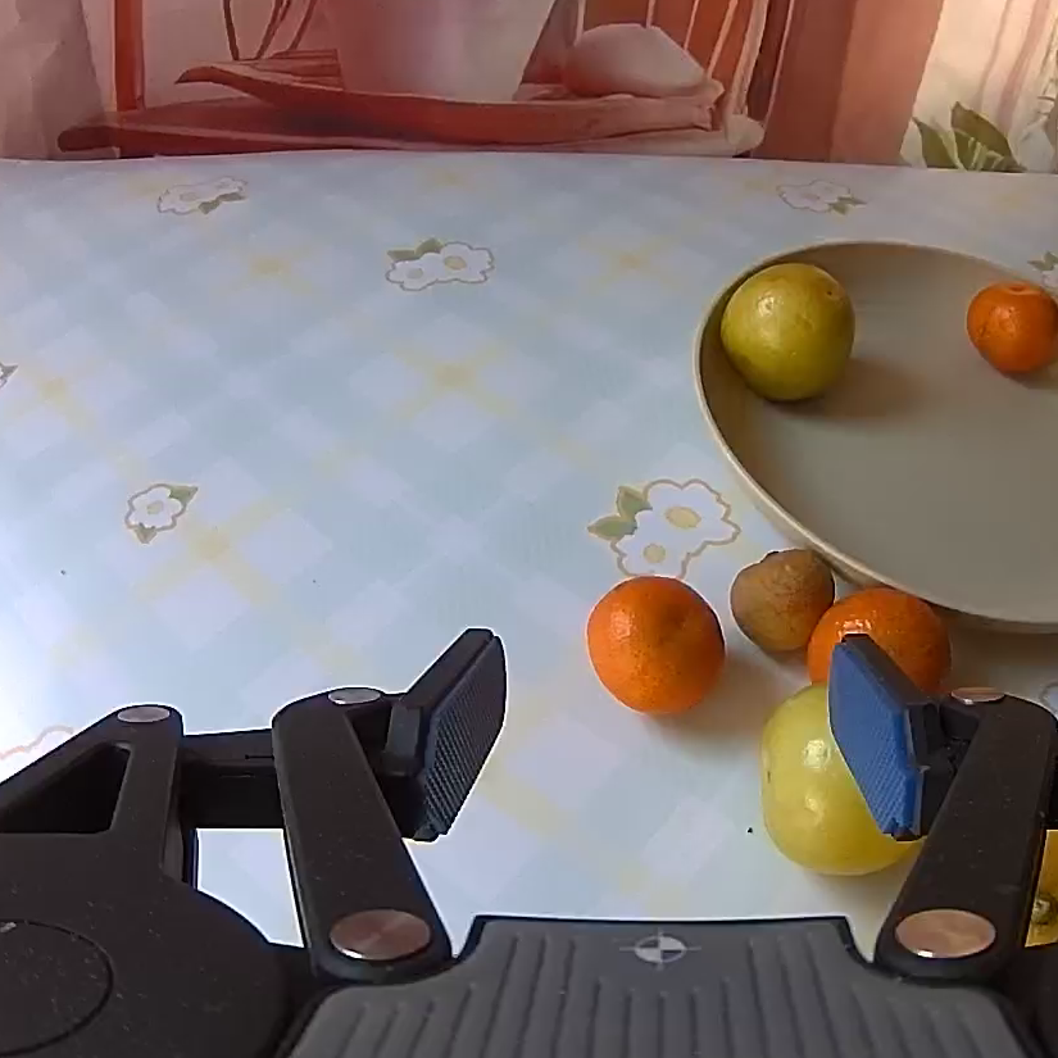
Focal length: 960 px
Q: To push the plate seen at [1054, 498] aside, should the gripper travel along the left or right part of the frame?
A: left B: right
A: B
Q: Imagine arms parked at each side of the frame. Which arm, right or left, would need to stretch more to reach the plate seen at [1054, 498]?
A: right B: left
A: B
